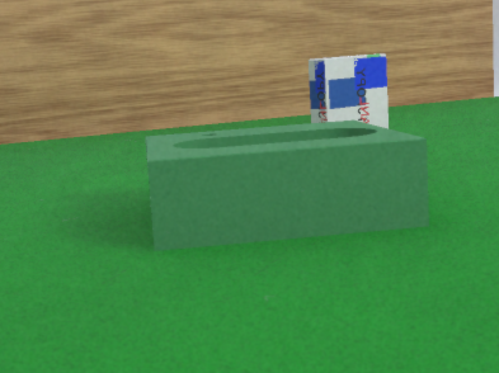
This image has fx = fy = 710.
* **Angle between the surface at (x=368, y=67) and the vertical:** 0°
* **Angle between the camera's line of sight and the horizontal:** 10°
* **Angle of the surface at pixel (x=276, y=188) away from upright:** 0°
